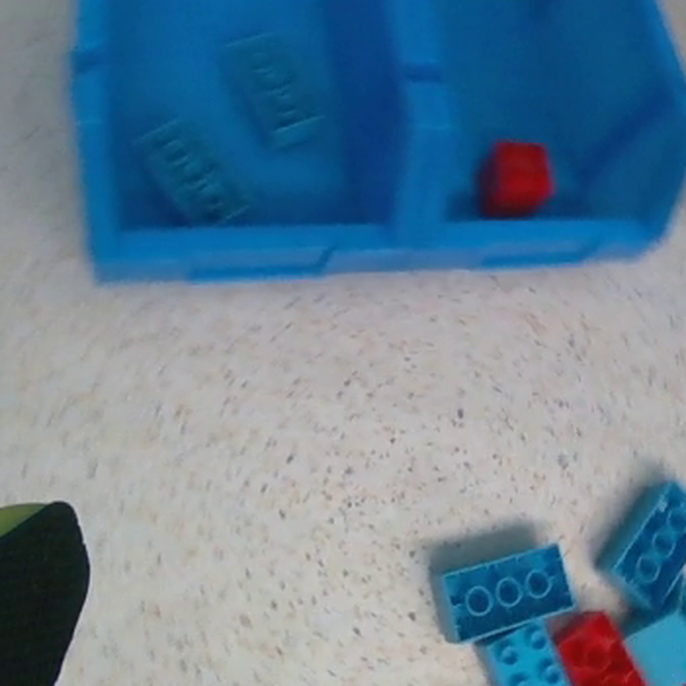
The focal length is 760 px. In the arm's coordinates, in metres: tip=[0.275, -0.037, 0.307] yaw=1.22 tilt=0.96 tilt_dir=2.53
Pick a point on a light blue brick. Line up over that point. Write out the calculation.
Light blue brick: pixel (526, 669)
Going straight down, the gripper lands at: (229, 599)
Error right in the picture ~ 0.138 m
Error up in the picture ~ -0.027 m
Picture right, in the arm's axes = (cos(yaw), sin(yaw)) = (cos(1.22), sin(1.22)) = (0.344, 0.939)
Picture up, in the arm's axes = (-sin(yaw), cos(yaw)) = (-0.939, 0.344)
Move = error right * picture right + error up * picture up = 0.138 * (0.344, 0.939) + (-0.027) * (-0.939, 0.344) = (0.073, 0.120) m
New position = tip + move = (0.275, -0.037) + (0.073, 0.120) = (0.348, 0.083) m
Length of the move = sqrt(0.073**2 + 0.120**2) = 0.140 m
Lined up before moving (within 0.02 m)? 0.140 >= 0.02, so no
